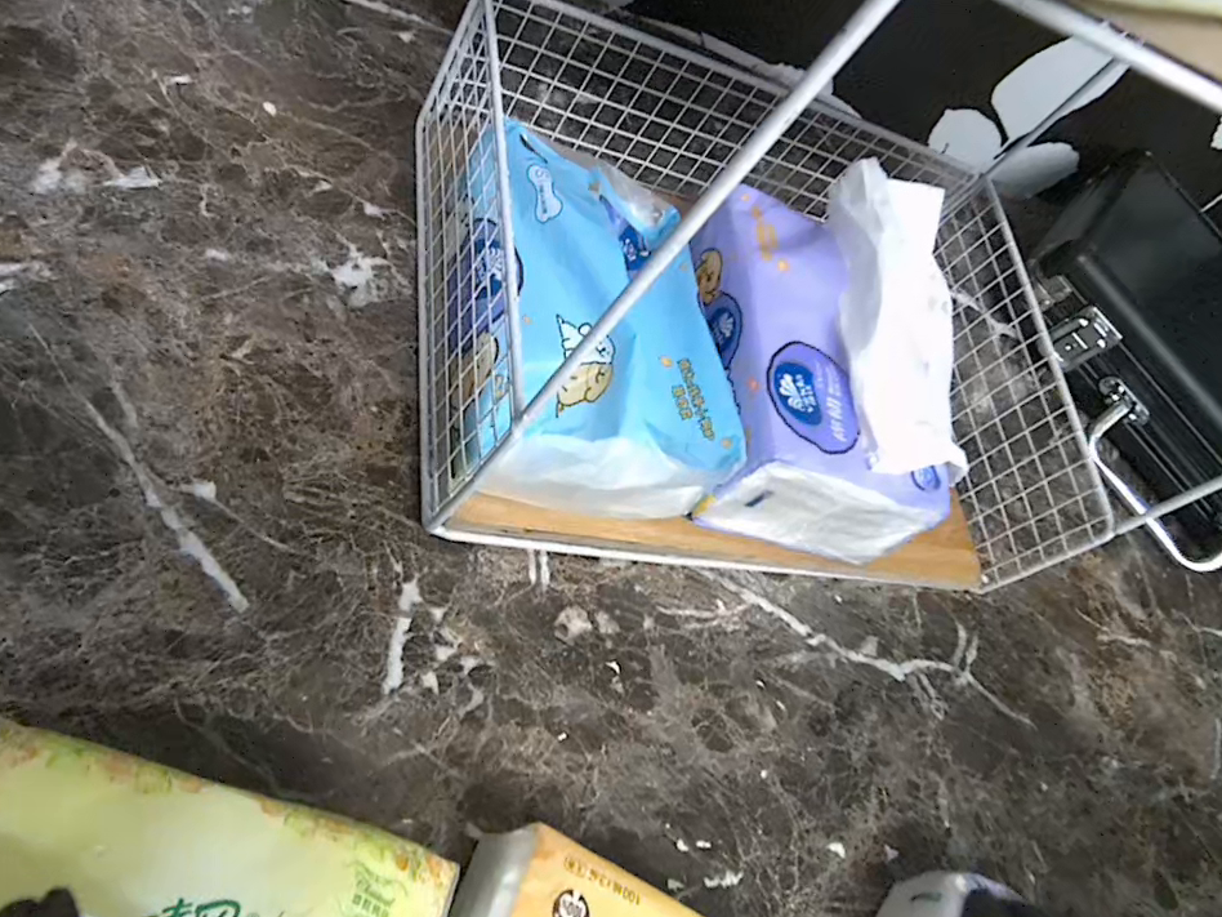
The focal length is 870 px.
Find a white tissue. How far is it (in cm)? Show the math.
Position in the image: (897, 302)
Opposite edges: (881, 166), (909, 472)
Size in the image = √((909 - 881)² + (472 - 166)²) = 307 px
True size ≈ 12.4 cm
Distance = focal length × true size / size in the image = 870 × 12.4 / 307 = 35.1 cm
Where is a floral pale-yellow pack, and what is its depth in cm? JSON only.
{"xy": [288, 894], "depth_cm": 20.5}
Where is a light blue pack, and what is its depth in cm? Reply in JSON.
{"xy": [640, 443], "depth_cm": 29.9}
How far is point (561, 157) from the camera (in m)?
0.361
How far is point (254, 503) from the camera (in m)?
0.302
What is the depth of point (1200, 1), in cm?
14.2
